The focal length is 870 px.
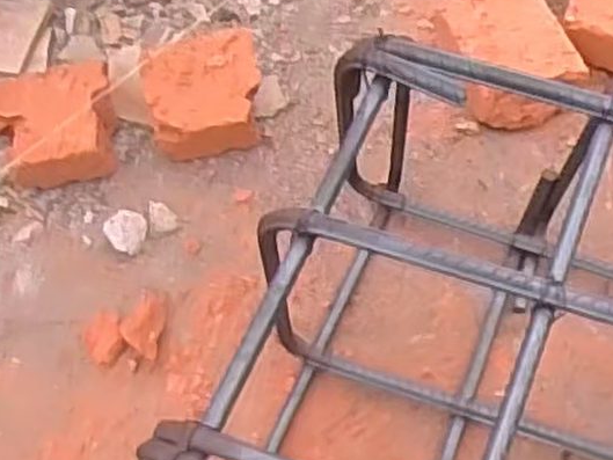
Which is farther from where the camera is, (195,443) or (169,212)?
(169,212)

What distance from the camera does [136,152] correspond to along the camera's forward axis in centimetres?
66.0

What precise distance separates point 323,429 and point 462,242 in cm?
17.0

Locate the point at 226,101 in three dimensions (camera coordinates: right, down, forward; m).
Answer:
(-0.057, -0.092, 0.631)

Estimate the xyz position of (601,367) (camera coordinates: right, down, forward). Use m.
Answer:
(0.195, 0.091, 0.565)

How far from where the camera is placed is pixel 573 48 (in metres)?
0.64

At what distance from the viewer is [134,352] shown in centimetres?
58.0

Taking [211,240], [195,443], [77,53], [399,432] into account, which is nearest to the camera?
[195,443]

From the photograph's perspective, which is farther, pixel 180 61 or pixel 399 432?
pixel 180 61

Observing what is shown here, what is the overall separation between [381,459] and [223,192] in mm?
224

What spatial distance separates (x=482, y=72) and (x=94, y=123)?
0.30 metres

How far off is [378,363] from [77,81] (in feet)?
0.96

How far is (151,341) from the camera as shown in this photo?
0.57 metres

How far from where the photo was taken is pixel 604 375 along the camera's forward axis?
0.56 metres

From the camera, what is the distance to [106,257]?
2.021 ft

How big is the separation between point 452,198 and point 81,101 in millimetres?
276

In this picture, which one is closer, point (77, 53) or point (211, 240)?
point (211, 240)

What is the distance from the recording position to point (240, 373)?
0.38m

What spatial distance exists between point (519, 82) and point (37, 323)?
361 mm

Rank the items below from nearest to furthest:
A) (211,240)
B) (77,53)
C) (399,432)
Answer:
(399,432)
(211,240)
(77,53)

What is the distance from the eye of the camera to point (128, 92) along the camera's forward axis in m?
0.67

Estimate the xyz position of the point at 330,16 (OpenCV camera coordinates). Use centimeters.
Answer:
(2.0, -17.3, 71.7)

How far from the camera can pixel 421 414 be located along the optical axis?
571 mm
